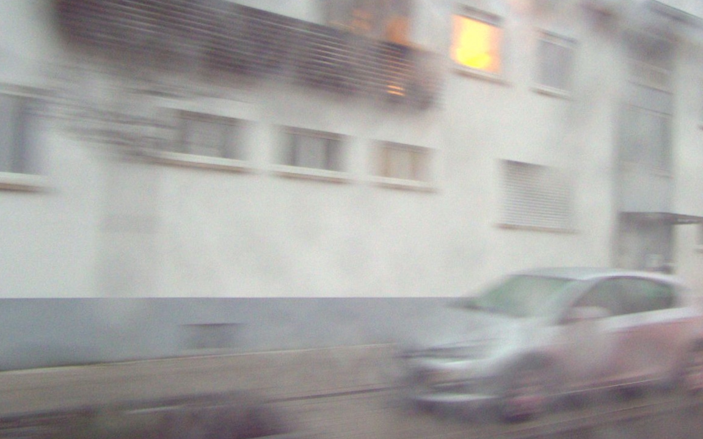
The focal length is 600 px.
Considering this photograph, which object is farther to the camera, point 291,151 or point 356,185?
point 291,151

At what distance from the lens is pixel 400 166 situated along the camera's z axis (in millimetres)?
11070

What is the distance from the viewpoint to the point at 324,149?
11015 mm

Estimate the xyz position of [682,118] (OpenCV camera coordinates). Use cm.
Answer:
(842, -246, 1494)

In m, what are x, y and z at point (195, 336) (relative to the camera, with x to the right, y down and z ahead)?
(-2.33, 1.69, 9.09)

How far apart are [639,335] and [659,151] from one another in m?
9.92

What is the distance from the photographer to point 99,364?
26.8 feet

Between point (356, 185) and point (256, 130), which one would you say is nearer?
point (256, 130)

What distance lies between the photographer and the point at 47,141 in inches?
327

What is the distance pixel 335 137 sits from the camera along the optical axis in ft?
34.3

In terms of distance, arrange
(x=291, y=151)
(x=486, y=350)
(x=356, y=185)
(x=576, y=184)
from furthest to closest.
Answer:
(x=576, y=184) → (x=291, y=151) → (x=356, y=185) → (x=486, y=350)

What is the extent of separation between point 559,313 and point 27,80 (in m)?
7.24

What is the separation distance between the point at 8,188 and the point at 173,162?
209 centimetres

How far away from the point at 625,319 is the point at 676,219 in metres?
9.66

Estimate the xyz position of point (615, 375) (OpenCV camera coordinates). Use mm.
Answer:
(2925, 1658, 6402)

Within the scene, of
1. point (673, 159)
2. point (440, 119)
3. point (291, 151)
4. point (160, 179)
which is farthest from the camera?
point (673, 159)

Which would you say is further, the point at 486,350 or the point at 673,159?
the point at 673,159

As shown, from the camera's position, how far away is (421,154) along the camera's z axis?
11.3 meters

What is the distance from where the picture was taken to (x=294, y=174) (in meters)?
9.89

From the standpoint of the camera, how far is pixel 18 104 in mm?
8258

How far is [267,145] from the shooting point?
31.9 feet

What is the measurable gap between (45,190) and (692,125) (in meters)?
14.6

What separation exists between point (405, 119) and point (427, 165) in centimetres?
92
